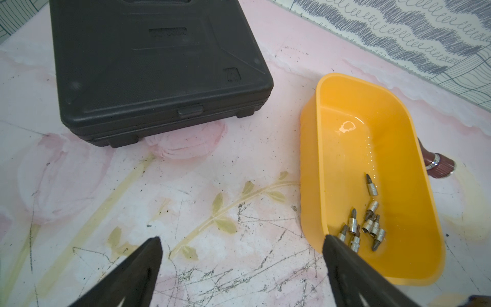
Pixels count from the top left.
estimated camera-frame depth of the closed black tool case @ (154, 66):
19 centimetres.
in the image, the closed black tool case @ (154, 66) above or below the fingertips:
Above.
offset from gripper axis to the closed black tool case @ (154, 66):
10 centimetres left, 8 centimetres up.
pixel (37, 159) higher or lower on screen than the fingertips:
Higher.
